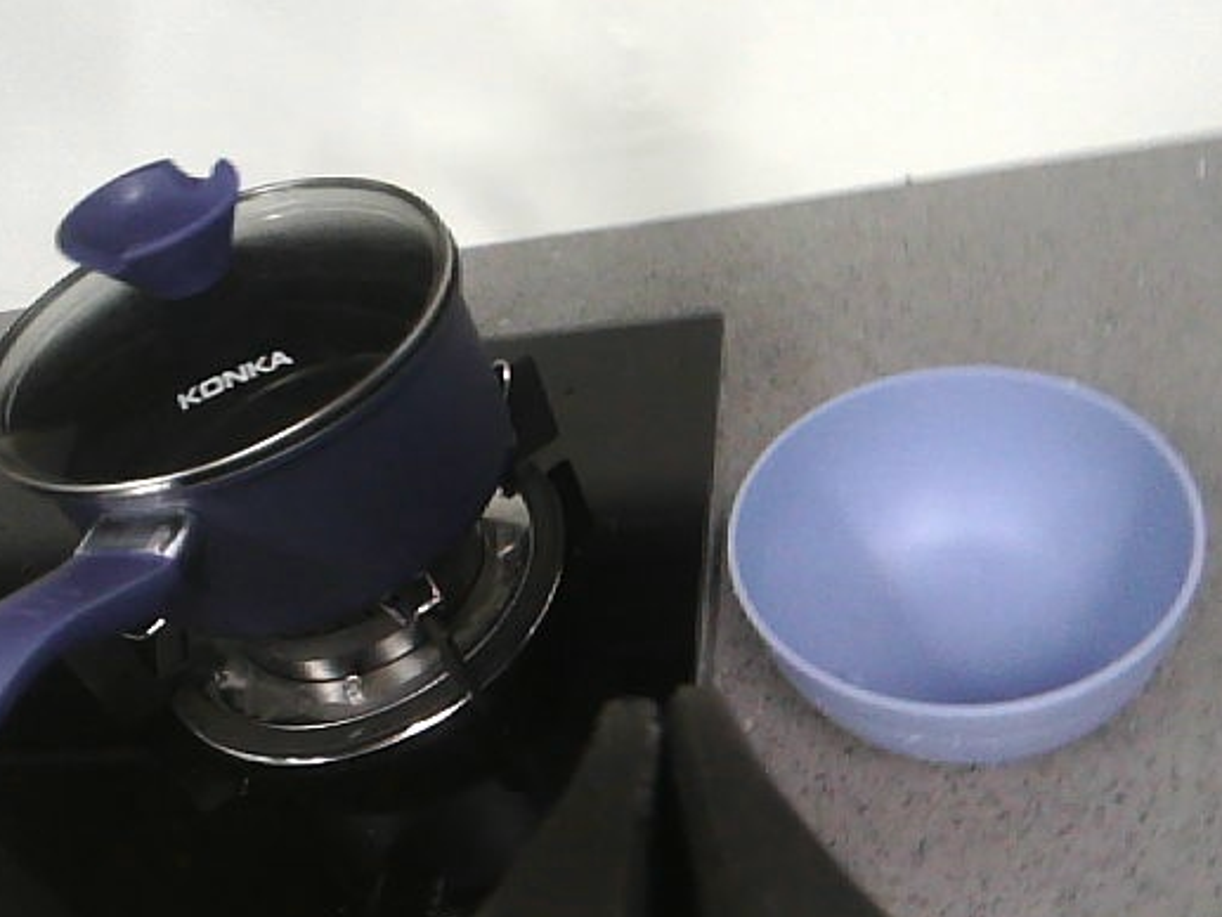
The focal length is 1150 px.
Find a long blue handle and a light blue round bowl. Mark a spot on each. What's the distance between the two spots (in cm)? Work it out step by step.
Long blue handle: pixel (27, 658), depth ~ 30.1 cm
Light blue round bowl: pixel (970, 563), depth ~ 44.5 cm
Offset across the image ~ 28.1 cm
Depth offset = 44.5 - 30.1 = 14.4 cm
Straight-line distance = sqrt(offset across the image**2 + depth offset**2) = sqrt(28.1**2 + 14.4**2) = 31.6 cm
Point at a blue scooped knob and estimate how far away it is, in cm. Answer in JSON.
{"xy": [152, 216], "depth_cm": 38.7}
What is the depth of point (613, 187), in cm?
67.0
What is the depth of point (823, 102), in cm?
62.3
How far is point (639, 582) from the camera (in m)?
0.480
